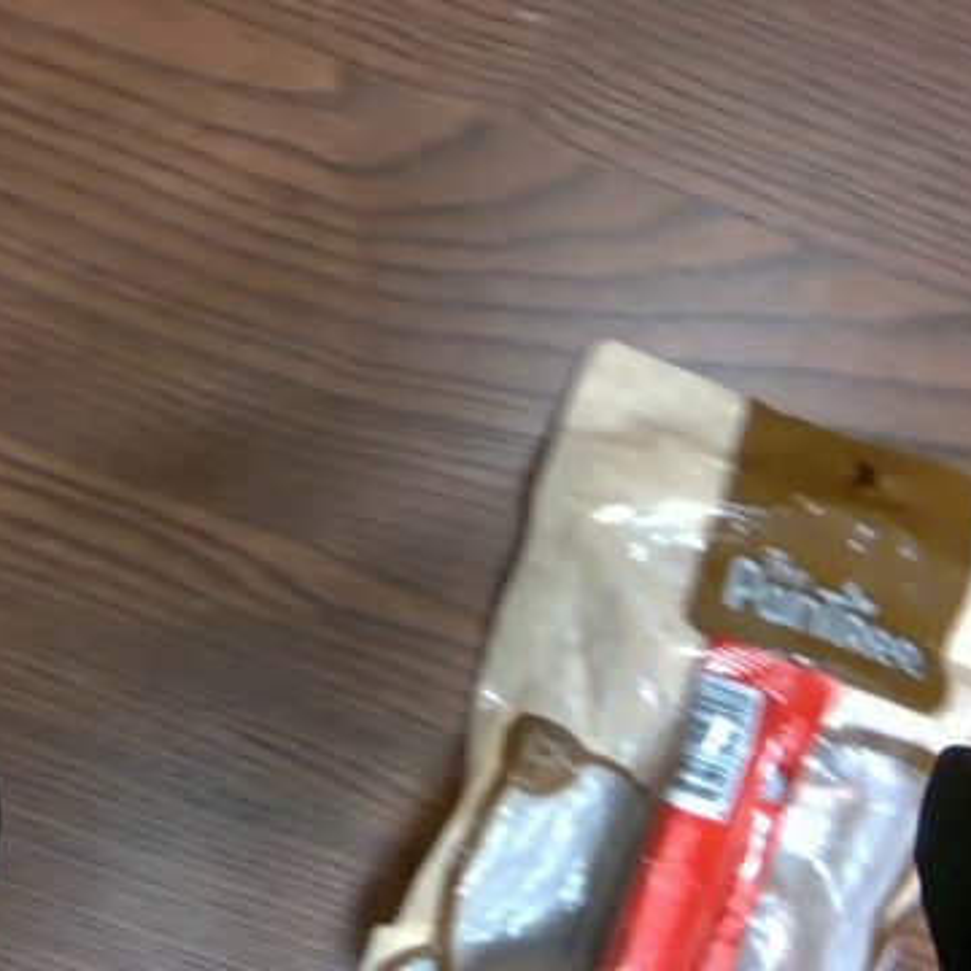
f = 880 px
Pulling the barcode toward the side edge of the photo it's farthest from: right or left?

Left.

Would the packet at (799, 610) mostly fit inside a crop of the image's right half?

Yes.

